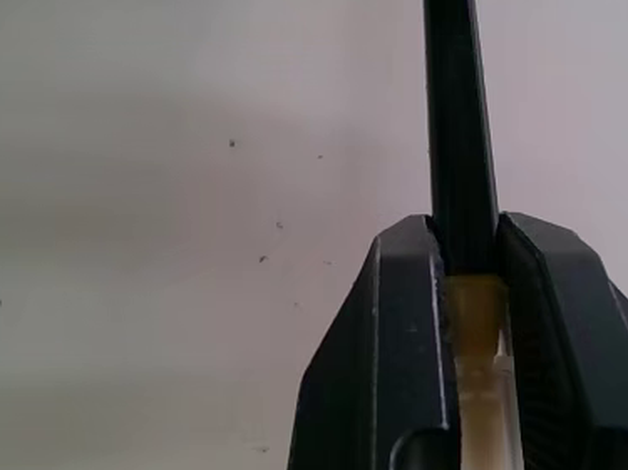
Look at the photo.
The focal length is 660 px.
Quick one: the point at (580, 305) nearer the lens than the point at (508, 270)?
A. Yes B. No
A
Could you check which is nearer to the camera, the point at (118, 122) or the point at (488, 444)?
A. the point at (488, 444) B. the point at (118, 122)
A
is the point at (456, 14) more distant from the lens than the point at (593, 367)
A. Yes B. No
A
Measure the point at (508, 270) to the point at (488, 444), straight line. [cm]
2.3 cm
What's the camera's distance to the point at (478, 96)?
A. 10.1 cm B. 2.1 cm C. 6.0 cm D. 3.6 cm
A
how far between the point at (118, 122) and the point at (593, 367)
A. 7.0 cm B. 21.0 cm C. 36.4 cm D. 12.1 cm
D
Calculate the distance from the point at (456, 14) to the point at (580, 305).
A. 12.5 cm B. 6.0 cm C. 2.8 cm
B
